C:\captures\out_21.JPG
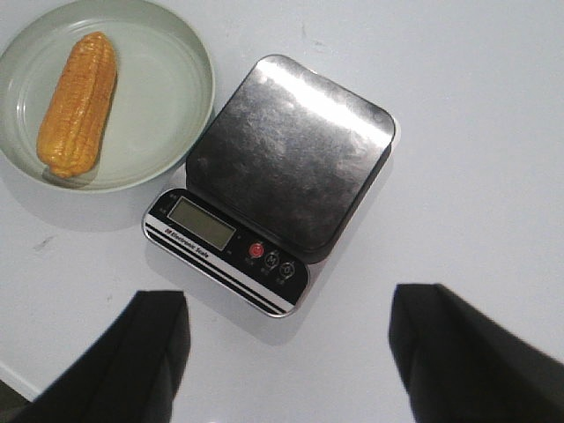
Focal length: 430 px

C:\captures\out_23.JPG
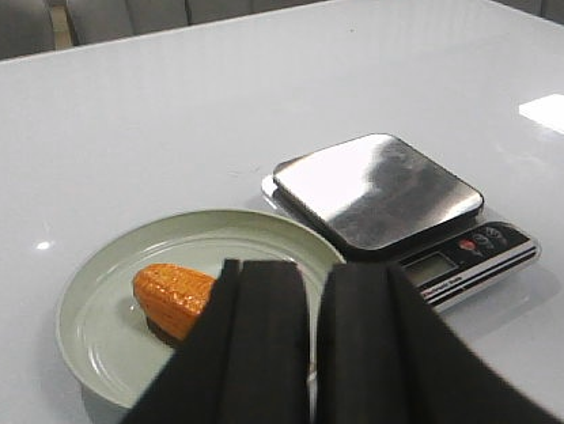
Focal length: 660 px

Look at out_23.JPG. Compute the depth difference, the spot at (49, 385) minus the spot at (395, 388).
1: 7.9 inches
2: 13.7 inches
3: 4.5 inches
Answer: 2: 13.7 inches
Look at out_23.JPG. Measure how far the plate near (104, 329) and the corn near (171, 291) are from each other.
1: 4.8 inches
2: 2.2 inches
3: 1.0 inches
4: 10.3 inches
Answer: 2: 2.2 inches
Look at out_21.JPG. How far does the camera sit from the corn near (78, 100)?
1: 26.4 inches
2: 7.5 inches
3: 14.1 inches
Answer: 3: 14.1 inches
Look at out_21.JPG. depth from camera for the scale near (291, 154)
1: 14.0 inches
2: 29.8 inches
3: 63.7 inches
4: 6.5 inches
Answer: 1: 14.0 inches
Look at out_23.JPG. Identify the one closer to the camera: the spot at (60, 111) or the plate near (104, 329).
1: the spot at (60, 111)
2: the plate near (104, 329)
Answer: 2: the plate near (104, 329)
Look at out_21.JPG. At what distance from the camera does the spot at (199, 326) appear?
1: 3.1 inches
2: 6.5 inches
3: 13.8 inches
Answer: 3: 13.8 inches
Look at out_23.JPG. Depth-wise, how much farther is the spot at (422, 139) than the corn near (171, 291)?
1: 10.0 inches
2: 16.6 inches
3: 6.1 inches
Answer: 1: 10.0 inches
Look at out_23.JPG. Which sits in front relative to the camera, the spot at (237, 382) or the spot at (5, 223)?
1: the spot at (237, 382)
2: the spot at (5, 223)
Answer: 1: the spot at (237, 382)
